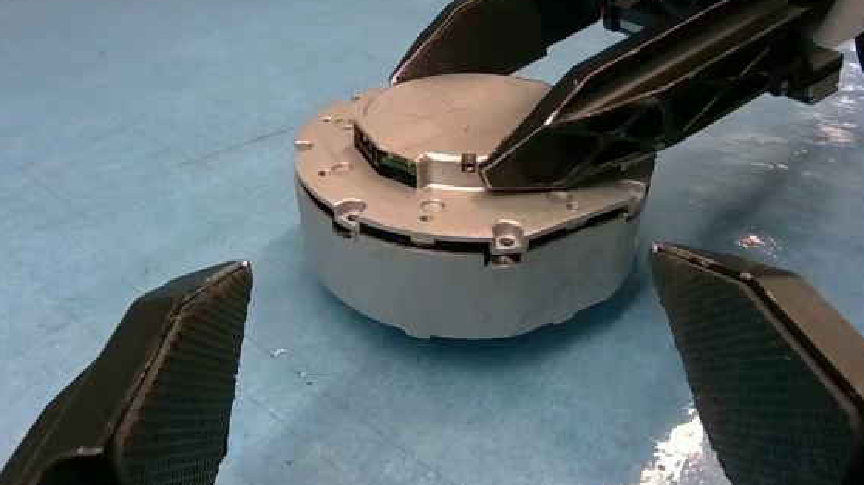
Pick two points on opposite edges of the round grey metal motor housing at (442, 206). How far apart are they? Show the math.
Real size ~ 7.9 cm
Edges: (299, 206), (642, 206)
Apparent size = 642 - 299 = 343 px
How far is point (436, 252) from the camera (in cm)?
12.6
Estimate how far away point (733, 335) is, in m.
0.08
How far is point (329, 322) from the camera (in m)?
0.16
